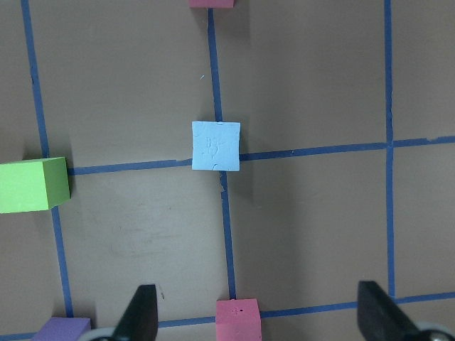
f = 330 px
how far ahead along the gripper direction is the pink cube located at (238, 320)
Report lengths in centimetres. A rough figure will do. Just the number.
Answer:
26
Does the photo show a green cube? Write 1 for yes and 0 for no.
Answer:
1
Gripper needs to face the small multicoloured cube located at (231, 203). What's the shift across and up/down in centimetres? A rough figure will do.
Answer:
No small multicoloured cube visible.
